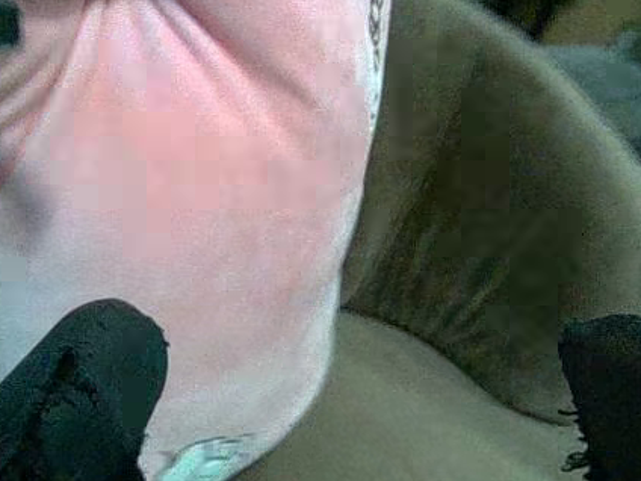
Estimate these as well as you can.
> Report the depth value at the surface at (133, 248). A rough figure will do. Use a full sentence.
The z-distance from the camera to the surface at (133, 248) is 29 centimeters.
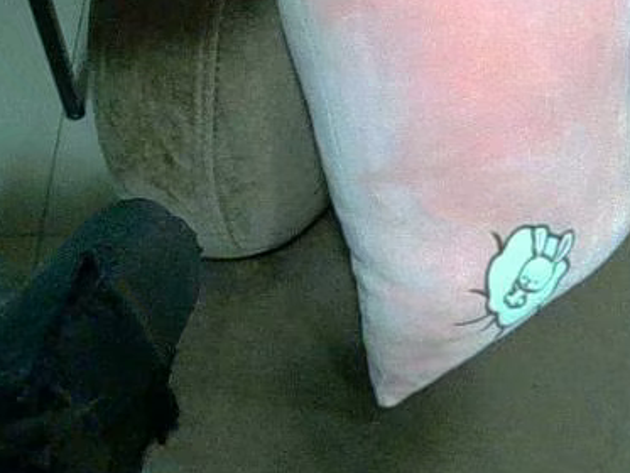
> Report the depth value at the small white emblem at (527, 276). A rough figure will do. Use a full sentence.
The z-distance from the camera to the small white emblem at (527, 276) is 43 centimeters.
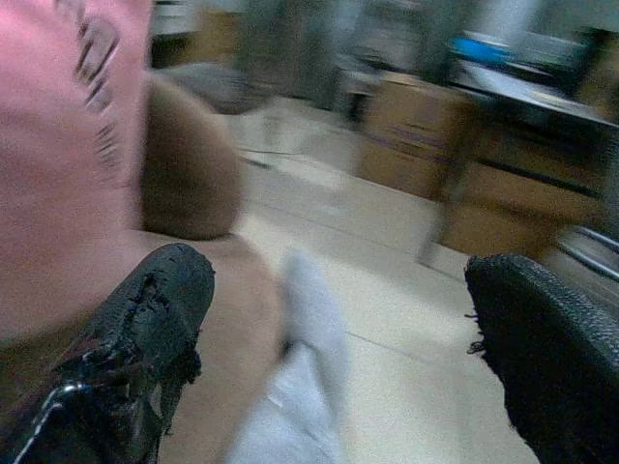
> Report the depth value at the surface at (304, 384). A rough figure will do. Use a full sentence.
The z-distance from the camera to the surface at (304, 384) is 59 centimeters.
